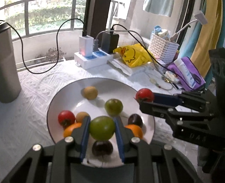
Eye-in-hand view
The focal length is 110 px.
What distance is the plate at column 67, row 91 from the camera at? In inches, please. approx. 7.4 inches
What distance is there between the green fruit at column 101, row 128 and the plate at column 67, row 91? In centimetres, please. approx. 11.7 centimetres
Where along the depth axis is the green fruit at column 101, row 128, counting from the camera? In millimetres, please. approx. 103 millimetres
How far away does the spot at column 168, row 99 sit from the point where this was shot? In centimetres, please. approx. 16.0 centimetres
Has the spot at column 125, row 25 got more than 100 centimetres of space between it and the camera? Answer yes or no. yes
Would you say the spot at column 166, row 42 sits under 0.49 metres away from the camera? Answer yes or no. yes
